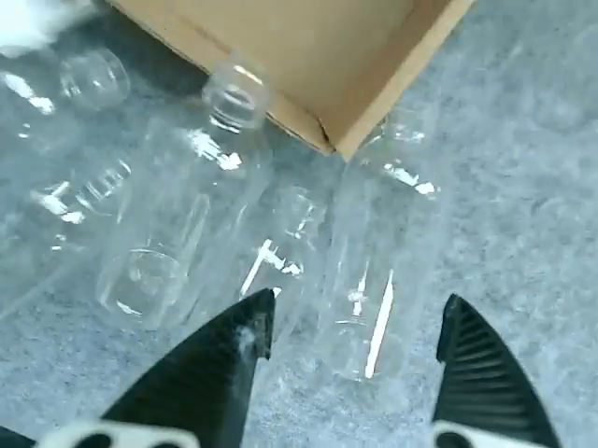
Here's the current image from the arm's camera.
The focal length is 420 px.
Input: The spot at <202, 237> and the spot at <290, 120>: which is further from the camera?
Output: The spot at <202, 237>
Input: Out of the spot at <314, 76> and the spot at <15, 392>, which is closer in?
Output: The spot at <314, 76>
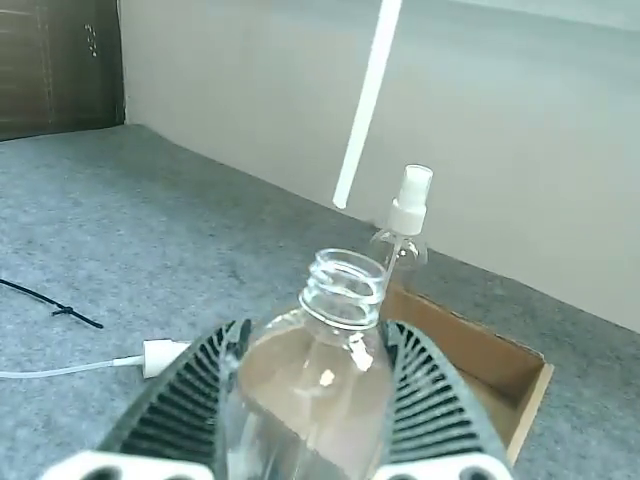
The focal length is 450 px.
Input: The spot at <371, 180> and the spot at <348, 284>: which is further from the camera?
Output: The spot at <371, 180>
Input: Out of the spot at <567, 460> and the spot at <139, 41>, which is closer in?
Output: The spot at <567, 460>
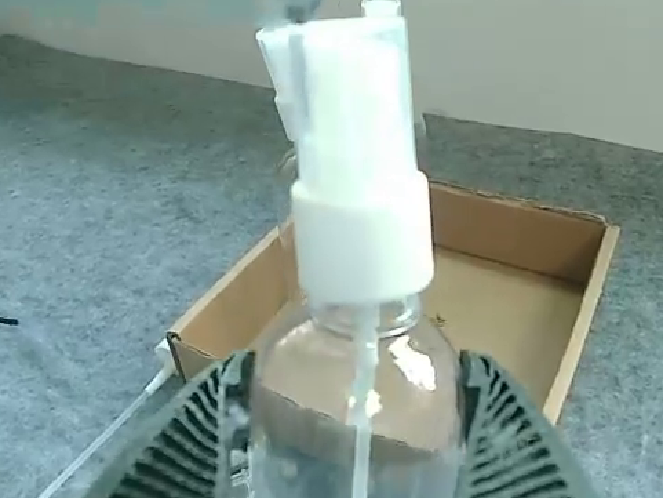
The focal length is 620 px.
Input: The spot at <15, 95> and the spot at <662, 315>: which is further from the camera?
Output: The spot at <15, 95>
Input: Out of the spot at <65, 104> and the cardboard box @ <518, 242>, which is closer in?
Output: The cardboard box @ <518, 242>
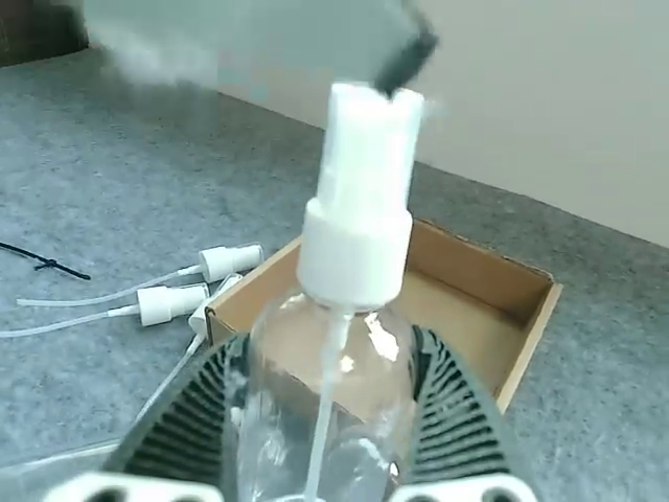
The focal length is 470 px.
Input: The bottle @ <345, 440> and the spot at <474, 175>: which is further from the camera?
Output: The spot at <474, 175>
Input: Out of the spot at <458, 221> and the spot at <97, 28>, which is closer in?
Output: The spot at <458, 221>
